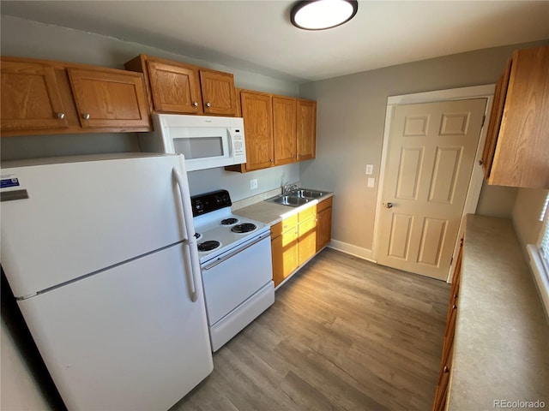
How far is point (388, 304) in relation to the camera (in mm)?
2320

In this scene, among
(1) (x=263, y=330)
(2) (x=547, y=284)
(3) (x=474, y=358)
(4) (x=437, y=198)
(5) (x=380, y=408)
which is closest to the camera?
(3) (x=474, y=358)

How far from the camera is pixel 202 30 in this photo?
1.47 m

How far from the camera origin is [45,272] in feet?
2.99

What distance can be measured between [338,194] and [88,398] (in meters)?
2.99

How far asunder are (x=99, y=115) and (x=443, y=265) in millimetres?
3511

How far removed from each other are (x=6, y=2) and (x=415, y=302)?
3.65m

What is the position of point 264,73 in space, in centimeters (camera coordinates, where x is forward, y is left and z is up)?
(253, 11, 151)

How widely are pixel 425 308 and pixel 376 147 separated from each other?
1.83 meters

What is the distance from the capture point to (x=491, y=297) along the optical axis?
1.18m

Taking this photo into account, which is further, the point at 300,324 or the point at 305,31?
the point at 300,324

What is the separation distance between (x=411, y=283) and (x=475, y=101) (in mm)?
1994

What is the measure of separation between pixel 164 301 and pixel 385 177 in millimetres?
2623

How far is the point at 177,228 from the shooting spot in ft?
4.26

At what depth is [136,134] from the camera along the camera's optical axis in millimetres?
1693

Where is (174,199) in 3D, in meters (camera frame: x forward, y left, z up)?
(1.25, 0.56, 0.04)

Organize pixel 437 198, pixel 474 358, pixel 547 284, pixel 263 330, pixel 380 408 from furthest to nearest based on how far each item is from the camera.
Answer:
pixel 437 198
pixel 263 330
pixel 380 408
pixel 547 284
pixel 474 358

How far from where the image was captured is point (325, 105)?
2.98 m

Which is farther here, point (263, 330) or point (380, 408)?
point (263, 330)

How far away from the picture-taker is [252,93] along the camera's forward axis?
2168mm

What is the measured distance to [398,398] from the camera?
1.50m

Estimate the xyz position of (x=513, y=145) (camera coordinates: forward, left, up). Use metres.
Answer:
(1.30, -1.40, 0.35)
